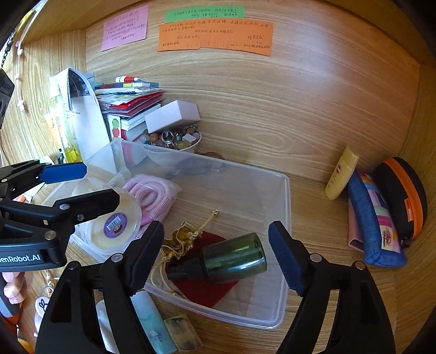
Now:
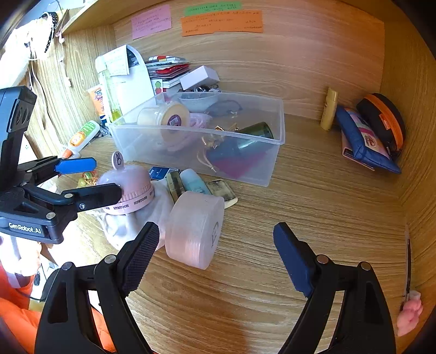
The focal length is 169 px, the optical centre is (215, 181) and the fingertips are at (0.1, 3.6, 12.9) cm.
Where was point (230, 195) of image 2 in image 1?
[195, 343]
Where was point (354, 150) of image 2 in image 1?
[366, 250]
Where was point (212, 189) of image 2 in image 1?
[172, 331]
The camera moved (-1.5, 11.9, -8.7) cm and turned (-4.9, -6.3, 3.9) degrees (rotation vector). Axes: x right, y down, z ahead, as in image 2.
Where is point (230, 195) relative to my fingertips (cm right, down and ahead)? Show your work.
Match in image 1: (195, 343)
Lens distortion: too large to triangulate
Depth by eye ≈ 19.7 cm
Right of the camera = (x − centre x) × depth / focal length = (230 − 215) × 19.7 / 169 = 1.7 cm
Down from the camera = (y − centre y) × depth / focal length = (195 − 181) × 19.7 / 169 = 1.6 cm
Offset = (right, down, depth) − fingertips = (1.7, 1.6, 19.7) − (0.1, 3.6, 12.9) = (1.6, -2.0, 6.8) cm
Between the fingers? no
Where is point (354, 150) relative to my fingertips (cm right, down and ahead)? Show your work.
Match in image 1: (366, 250)
Lens distortion: too large to triangulate
Depth by eye ≈ 20.5 cm
Right of the camera ≈ 22.9 cm
Down from the camera ≈ -5.1 cm
Offset = (right, down, depth) − fingertips = (22.9, -5.1, 20.5) − (0.1, 3.6, 12.9) = (22.8, -8.7, 7.6) cm
Between the fingers? no
